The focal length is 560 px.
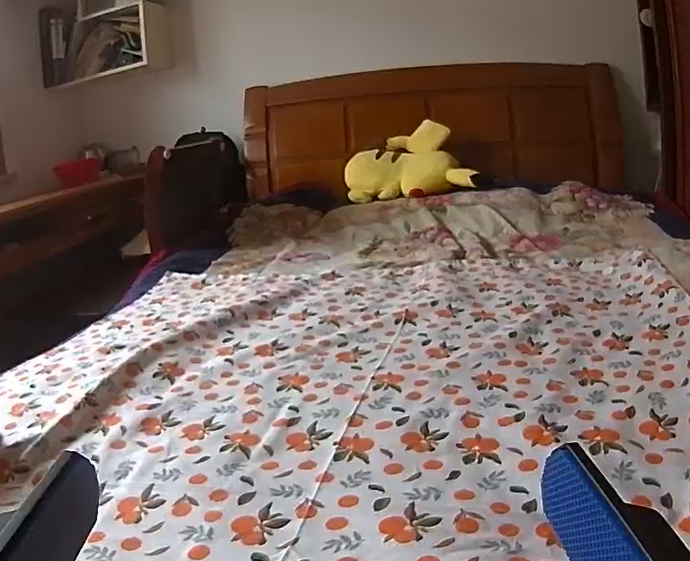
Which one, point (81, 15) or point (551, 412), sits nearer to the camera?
point (551, 412)

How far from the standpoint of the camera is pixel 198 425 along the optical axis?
68.3 centimetres

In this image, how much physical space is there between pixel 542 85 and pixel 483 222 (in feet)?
2.457

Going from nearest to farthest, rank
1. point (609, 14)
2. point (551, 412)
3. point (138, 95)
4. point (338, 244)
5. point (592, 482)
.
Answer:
point (592, 482)
point (551, 412)
point (338, 244)
point (609, 14)
point (138, 95)

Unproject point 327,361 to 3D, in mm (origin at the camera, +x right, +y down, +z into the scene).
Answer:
(-28, 125, 851)

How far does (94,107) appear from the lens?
239.1 centimetres

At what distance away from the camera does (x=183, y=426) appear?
680mm

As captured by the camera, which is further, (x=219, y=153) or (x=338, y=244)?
(x=219, y=153)

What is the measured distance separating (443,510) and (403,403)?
0.225m

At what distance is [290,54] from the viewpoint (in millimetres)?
2176

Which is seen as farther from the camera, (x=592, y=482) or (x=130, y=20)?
(x=130, y=20)

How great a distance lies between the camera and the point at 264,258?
155.4 cm

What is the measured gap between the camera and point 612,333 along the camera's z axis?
806 mm

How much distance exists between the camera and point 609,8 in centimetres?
187.0

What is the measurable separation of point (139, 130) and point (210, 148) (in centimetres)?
79.1

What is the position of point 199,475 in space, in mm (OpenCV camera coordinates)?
(-158, 213, 563)

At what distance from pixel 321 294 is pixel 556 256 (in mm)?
583

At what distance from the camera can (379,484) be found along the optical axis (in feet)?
1.733

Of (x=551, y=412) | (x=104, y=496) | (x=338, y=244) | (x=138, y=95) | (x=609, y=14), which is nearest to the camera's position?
(x=104, y=496)

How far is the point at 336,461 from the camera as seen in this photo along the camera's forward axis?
1.902 feet

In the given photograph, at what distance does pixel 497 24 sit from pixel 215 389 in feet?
6.133

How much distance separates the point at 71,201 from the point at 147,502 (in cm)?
158.7

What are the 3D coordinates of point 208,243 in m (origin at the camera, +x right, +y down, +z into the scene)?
(-0.428, -0.117, 1.697)
